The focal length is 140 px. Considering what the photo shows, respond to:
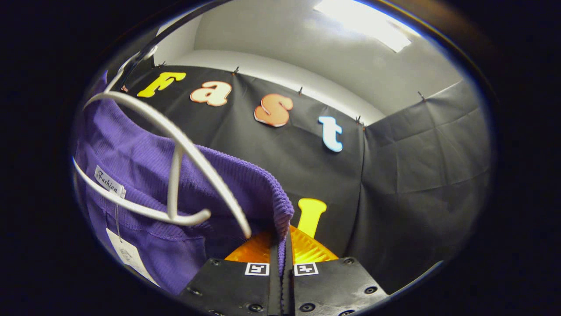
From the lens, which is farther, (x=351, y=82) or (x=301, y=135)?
(x=351, y=82)

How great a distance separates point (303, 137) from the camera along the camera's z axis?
0.74m

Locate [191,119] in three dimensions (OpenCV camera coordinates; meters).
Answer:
(-0.436, -0.233, 0.552)

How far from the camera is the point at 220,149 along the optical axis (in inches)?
22.28

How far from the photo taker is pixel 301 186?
0.64 metres

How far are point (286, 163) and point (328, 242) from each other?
0.51 m

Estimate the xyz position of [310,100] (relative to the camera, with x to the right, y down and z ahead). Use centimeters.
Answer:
(20.7, -48.7, 89.3)

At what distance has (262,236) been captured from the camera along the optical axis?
0.11m

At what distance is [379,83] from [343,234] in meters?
2.26

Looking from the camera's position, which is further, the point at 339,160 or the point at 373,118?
the point at 373,118

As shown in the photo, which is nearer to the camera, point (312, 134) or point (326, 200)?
point (326, 200)

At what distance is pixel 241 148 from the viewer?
0.60m

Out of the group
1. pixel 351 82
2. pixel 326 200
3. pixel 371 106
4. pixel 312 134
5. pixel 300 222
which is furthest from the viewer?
pixel 371 106

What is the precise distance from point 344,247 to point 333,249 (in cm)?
8.4

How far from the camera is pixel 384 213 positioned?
574 millimetres

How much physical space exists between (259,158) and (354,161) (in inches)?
24.37

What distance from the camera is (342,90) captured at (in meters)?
1.67

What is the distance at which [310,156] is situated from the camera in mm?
716

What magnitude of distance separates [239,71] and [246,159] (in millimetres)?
864

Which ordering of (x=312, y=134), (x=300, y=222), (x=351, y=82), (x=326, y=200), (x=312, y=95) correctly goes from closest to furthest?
(x=300, y=222), (x=326, y=200), (x=312, y=134), (x=312, y=95), (x=351, y=82)

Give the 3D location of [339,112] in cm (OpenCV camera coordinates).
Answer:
(44.9, -43.9, 97.6)

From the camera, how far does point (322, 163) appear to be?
73.1 centimetres

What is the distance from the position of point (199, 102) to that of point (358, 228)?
117.8 cm
